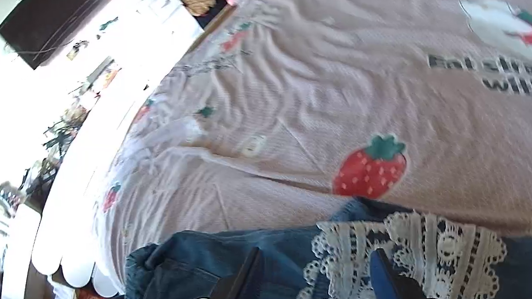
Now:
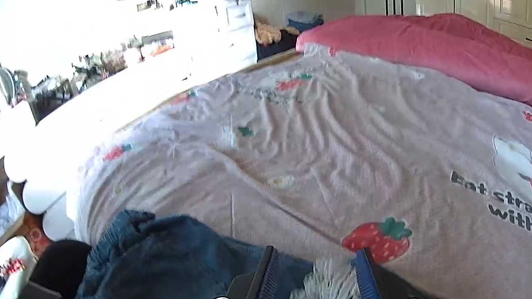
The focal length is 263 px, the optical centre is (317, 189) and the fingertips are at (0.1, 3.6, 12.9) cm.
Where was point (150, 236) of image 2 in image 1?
[157, 269]
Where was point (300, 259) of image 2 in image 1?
[296, 226]
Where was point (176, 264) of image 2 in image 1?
[188, 284]
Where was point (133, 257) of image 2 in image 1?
[153, 296]
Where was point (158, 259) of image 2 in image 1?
[173, 287]
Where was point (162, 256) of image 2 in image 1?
[174, 282]
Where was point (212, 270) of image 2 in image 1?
[216, 275]
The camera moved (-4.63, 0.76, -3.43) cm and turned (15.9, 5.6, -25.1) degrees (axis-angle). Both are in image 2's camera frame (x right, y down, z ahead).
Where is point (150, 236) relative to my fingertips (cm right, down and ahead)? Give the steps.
Match in image 1: (157, 269)
Lens distortion: too large to triangulate
Depth ≈ 21.6 cm
Right of the camera ≈ -16.3 cm
Down from the camera ≈ 4.6 cm
From the fingertips = (right, down, depth) − fingertips = (-16.3, 4.6, 21.6) − (0.1, 3.6, 12.9) = (-16.4, 1.0, 8.7) cm
Would the fingertips close on that exact spot? no
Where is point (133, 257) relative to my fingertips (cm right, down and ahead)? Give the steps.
Match in image 1: (153, 296)
Lens distortion: too large to triangulate
Depth ≈ 19.5 cm
Right of the camera ≈ -17.1 cm
Down from the camera ≈ 6.3 cm
From the fingertips = (right, down, depth) − fingertips = (-17.1, 6.3, 19.5) − (0.1, 3.6, 12.9) = (-17.2, 2.7, 6.6) cm
Would the fingertips close on that exact spot? no
